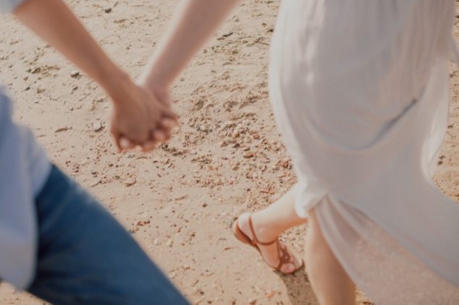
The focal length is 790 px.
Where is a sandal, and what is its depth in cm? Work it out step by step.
Position in the image: (255, 243)
Edge pixels: (233, 225), (300, 269)
Size in pixels = √((300 - 233)² + (269 - 225)²) = 80 px
Real size ≈ 22.4 cm
Depth = focal length × real size / size in pixels = 790 × 22.4 / 80 = 221.2 cm
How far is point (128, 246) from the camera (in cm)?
150.4
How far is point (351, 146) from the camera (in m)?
1.647
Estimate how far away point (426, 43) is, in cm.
161.2
